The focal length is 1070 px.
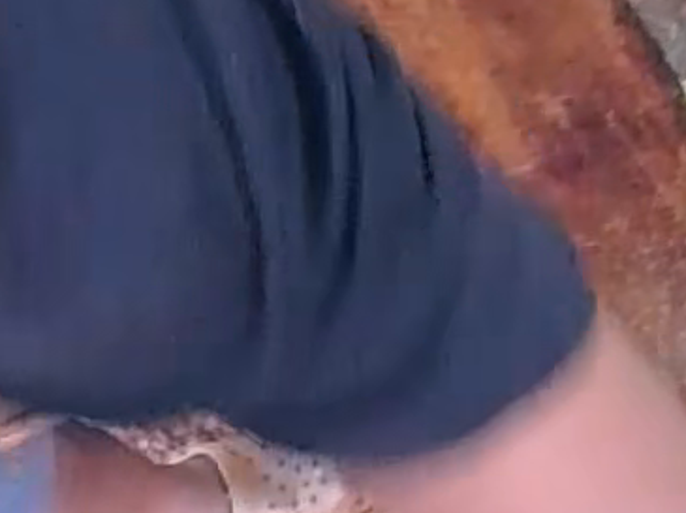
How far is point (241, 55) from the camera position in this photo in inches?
7.21

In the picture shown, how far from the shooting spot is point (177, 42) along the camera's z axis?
17.4 centimetres

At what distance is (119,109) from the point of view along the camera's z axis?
16.6 cm

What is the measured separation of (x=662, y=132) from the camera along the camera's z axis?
551 millimetres

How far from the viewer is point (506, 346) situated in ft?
0.77

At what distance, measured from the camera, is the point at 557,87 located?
0.55 meters

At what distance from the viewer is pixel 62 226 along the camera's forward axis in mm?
164

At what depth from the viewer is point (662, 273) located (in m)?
0.52
